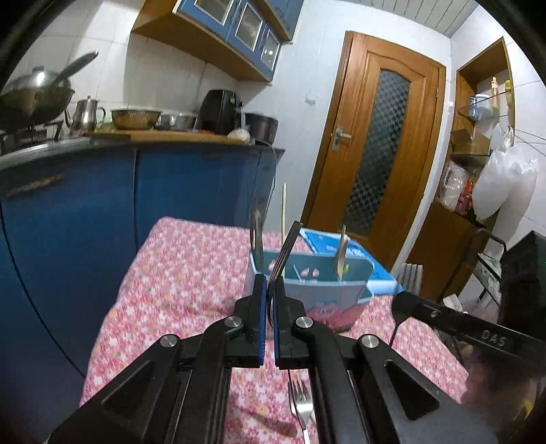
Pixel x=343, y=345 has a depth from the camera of 0.07 m.
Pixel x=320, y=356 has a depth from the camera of 0.06 m.
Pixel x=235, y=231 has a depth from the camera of 0.54 m.
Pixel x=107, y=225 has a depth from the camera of 0.41 m.
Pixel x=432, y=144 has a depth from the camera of 1.13 m.
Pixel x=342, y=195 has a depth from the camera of 1.43 m.
